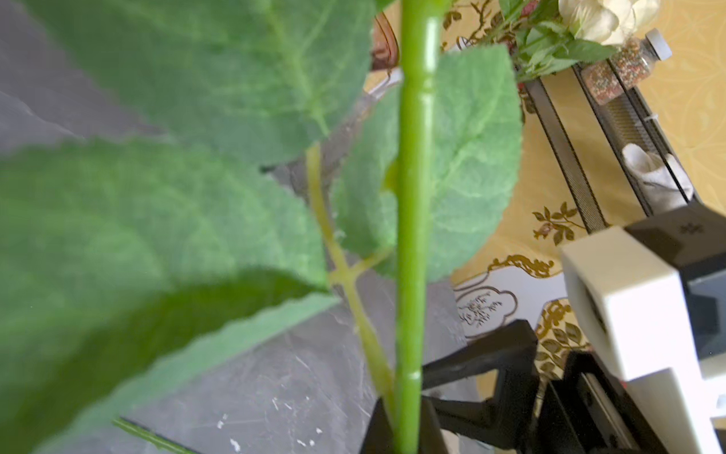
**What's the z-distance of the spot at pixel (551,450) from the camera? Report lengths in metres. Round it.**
0.18

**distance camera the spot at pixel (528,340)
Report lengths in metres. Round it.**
0.18

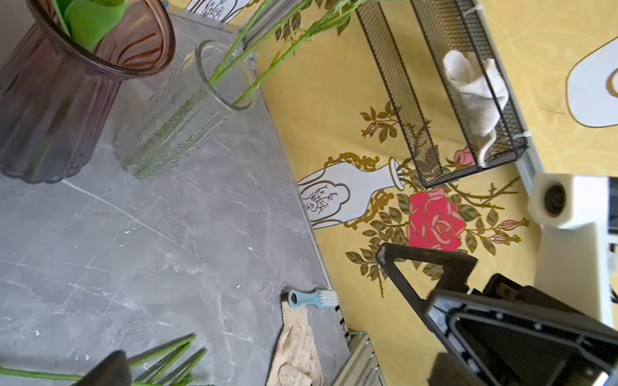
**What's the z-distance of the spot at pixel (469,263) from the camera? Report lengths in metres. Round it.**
0.26

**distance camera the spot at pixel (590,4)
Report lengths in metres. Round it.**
0.48

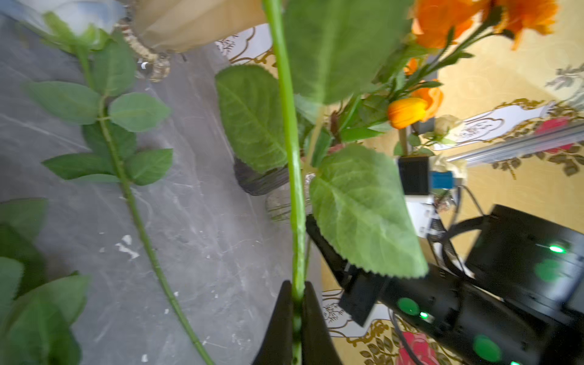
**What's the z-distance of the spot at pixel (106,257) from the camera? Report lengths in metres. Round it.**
0.19

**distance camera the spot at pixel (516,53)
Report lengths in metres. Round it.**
0.51

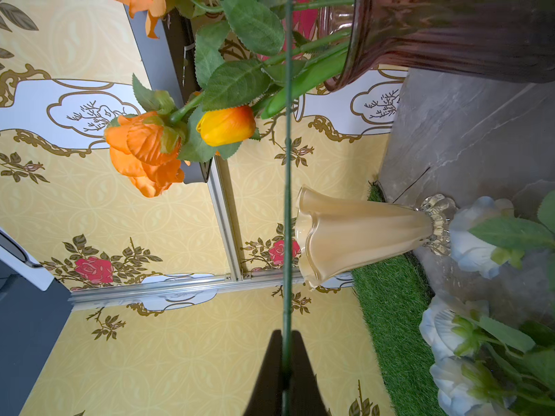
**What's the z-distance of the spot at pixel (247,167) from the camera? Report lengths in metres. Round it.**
0.57

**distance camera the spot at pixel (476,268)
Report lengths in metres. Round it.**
0.25

